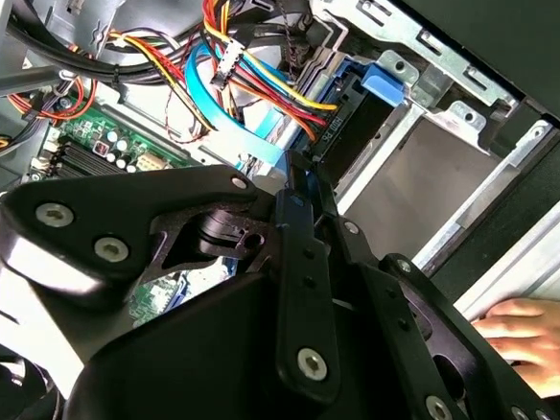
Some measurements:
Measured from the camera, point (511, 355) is 14.3 inches away.
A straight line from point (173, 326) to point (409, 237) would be 7.2 inches long.
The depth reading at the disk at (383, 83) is 5.6 inches.
